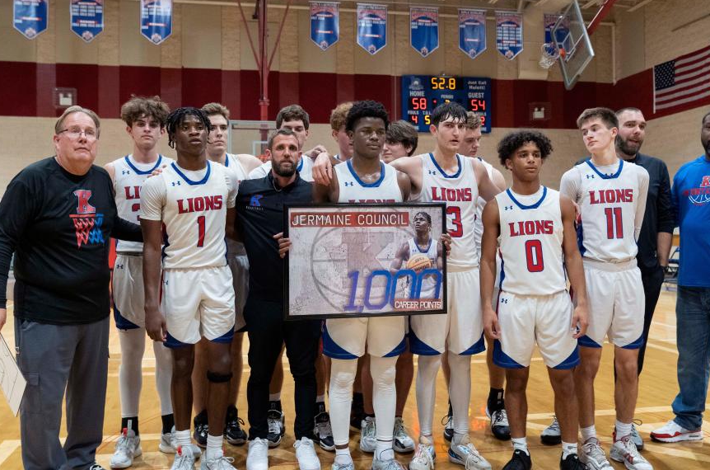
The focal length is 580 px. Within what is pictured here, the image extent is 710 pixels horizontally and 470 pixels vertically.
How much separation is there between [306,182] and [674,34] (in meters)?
15.1

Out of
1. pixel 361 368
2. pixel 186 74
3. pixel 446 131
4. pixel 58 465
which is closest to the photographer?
pixel 58 465

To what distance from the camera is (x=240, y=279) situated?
4.13 meters

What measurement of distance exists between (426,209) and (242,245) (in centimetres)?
154

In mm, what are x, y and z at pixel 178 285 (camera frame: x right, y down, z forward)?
(-1053, 302, 3413)

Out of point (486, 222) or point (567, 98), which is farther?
point (567, 98)

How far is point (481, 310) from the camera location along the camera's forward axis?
143 inches

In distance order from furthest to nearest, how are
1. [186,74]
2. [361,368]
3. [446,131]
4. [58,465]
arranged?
[186,74]
[361,368]
[446,131]
[58,465]

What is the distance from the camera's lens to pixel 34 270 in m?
3.00

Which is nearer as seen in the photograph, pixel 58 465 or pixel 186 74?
pixel 58 465

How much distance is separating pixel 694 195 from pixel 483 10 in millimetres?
11497

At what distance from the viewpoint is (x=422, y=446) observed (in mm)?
3532

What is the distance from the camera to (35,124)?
585 inches

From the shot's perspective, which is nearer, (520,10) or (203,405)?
(203,405)

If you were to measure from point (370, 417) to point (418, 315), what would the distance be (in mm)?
1022

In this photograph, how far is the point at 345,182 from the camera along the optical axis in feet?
11.3

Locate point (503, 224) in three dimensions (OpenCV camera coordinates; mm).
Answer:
(907, -62, 3532)

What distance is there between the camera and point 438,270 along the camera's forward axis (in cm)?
326

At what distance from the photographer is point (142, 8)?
1275 centimetres

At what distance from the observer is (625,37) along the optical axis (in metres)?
17.1

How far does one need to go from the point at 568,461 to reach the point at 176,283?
101 inches

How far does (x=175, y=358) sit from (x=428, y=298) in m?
1.58

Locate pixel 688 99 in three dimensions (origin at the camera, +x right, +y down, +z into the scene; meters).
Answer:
(8.38, -3.41, 14.69)
